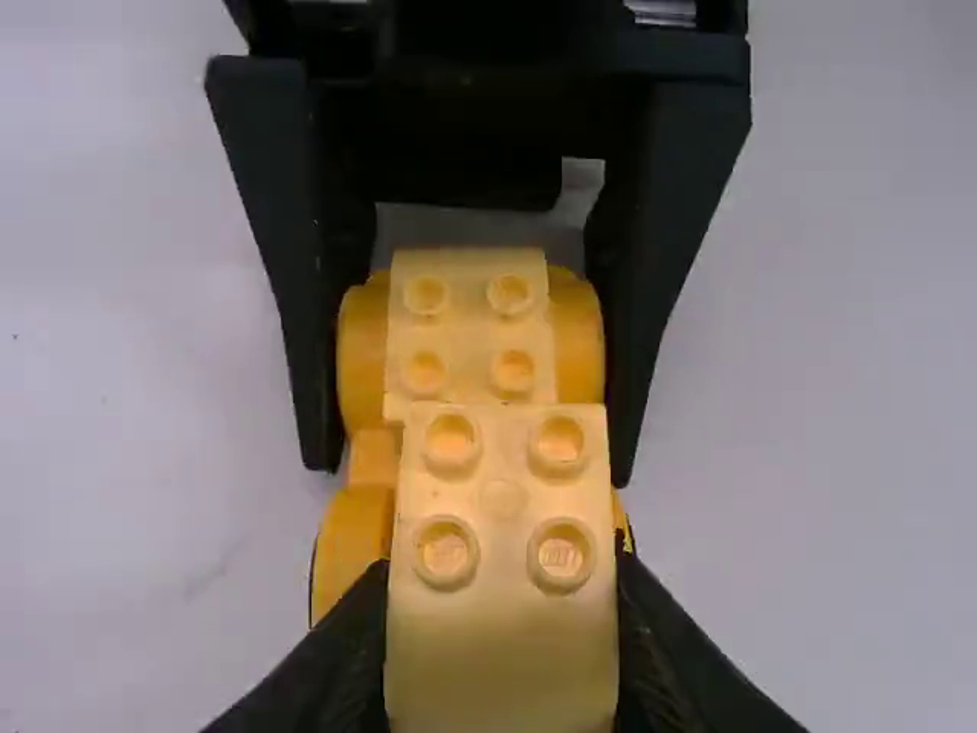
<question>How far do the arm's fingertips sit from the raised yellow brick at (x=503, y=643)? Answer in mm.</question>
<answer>About 16 mm straight-line.</answer>
